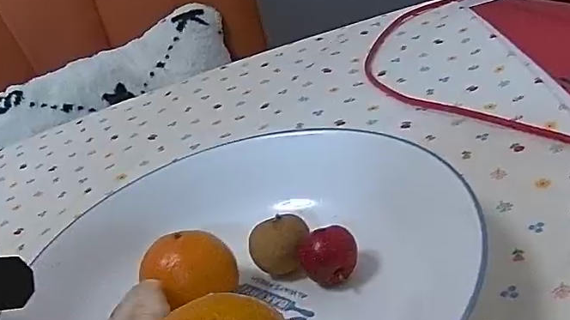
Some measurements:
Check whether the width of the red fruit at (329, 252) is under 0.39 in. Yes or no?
No
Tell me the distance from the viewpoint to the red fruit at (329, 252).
10.4 in
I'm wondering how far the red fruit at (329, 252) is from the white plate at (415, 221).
1.5 in
